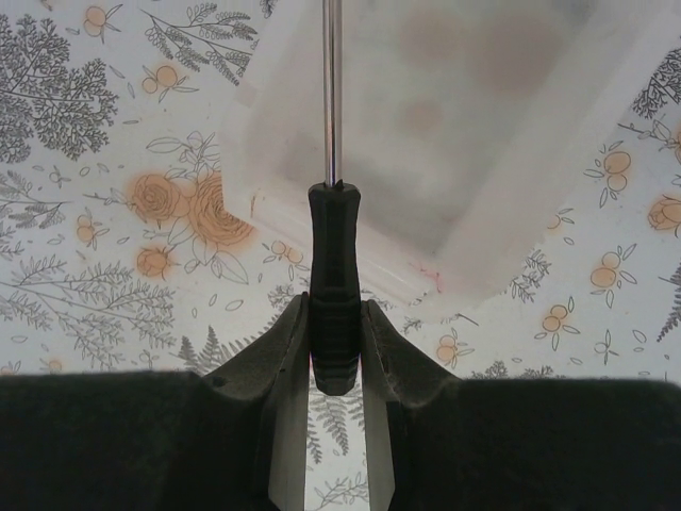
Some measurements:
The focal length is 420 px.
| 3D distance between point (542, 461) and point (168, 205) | 24.7 cm |
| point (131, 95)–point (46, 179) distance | 7.6 cm |
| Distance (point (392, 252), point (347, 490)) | 17.7 cm |
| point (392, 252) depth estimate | 20.0 cm |
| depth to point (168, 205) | 24.4 cm |
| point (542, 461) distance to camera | 3.0 cm |
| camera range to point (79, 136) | 23.9 cm |
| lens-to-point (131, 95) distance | 23.1 cm |
